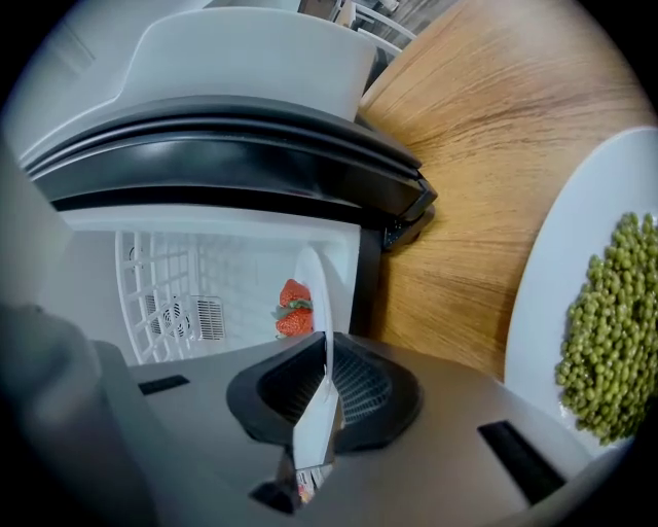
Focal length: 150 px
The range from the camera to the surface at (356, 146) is 59 mm.
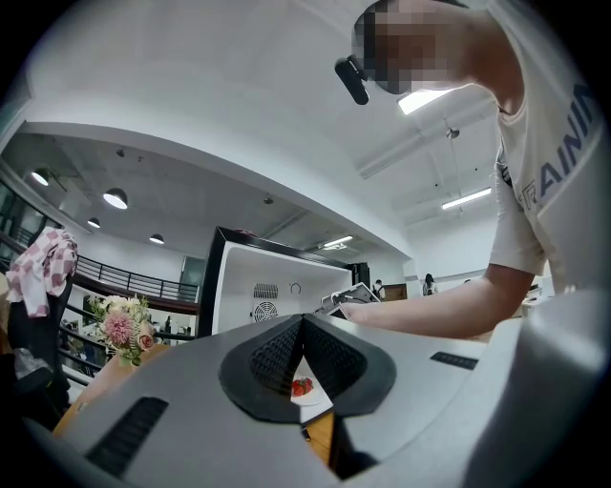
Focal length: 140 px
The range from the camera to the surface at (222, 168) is 1172 mm.
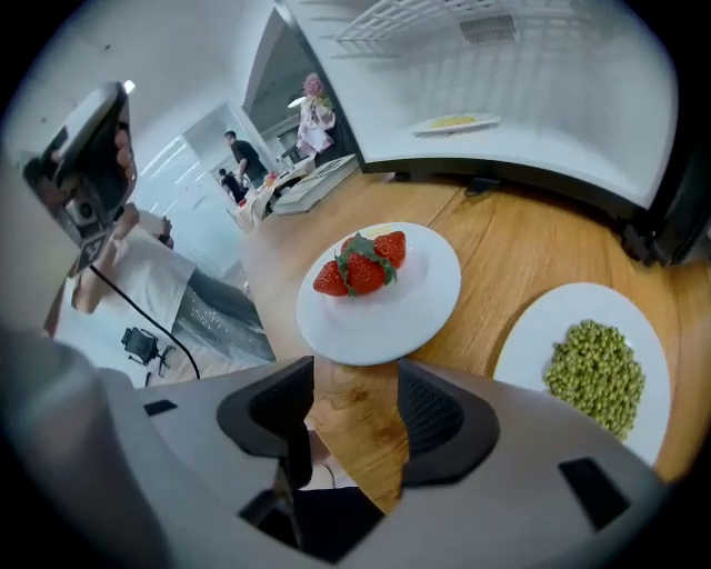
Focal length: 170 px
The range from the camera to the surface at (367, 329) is 125 mm.
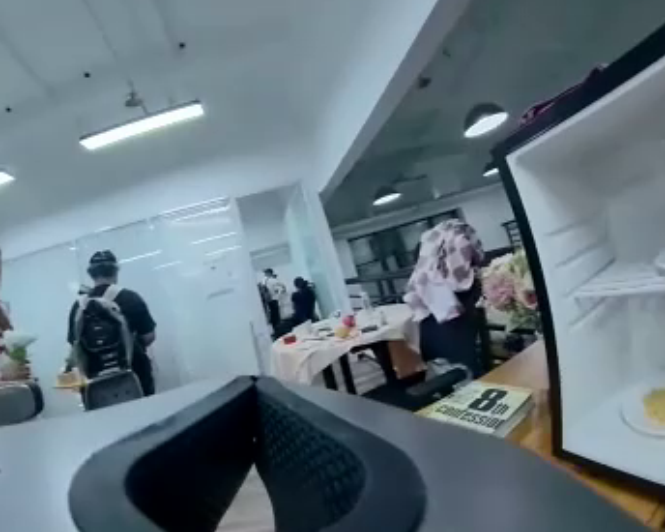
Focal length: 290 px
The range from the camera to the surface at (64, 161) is 2701 mm.
